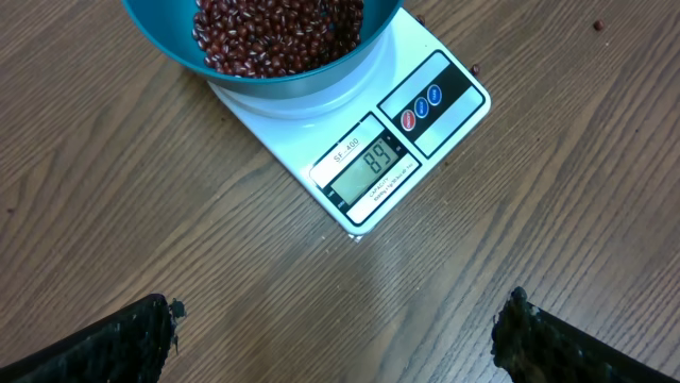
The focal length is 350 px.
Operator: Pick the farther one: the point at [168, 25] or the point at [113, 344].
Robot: The point at [168, 25]
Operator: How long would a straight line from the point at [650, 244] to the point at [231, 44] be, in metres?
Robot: 0.34 m
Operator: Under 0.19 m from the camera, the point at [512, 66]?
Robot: No
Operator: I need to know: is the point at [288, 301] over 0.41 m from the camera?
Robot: No
